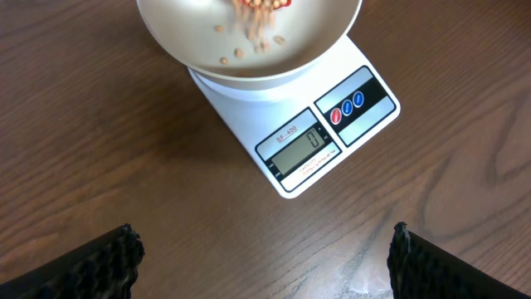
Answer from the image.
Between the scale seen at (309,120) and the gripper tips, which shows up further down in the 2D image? In the 2D image, the gripper tips appear further down.
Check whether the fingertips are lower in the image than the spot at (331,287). No.
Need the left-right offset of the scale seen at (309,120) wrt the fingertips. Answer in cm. For the scale seen at (309,120): 4.1 centimeters right.
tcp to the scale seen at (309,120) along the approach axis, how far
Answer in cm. That'd be 17.7 centimeters.
